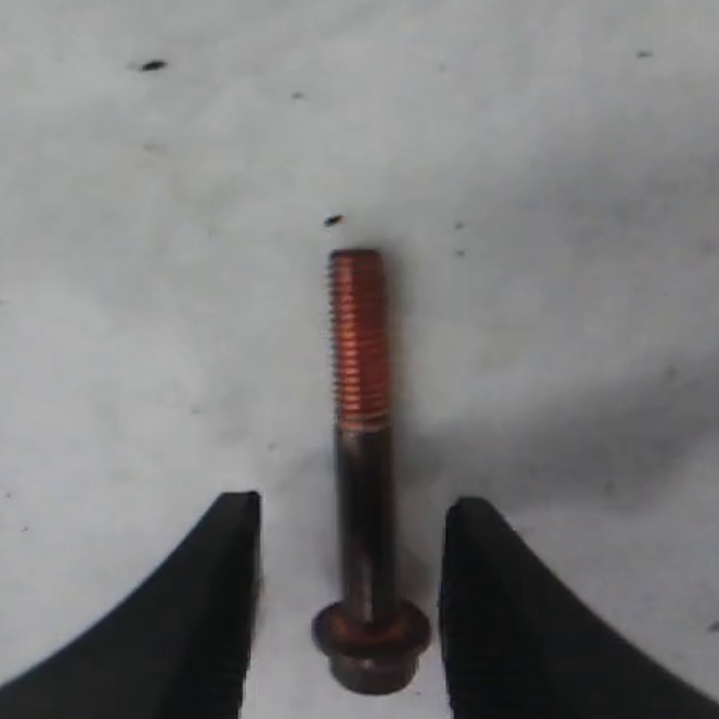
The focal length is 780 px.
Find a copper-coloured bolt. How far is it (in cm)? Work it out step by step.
Pixel: (363, 457)
Endpoints: (371, 250), (371, 694)
Apparent size = 694 - 250 = 444 px
Actual size ≈ 7.5 cm
Depth = focal length · actual size / apparent size = 780 · 7.5 / 444 = 13.2 cm
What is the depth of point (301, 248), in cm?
13.7
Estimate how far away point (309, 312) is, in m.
0.14
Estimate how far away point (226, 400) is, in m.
0.14
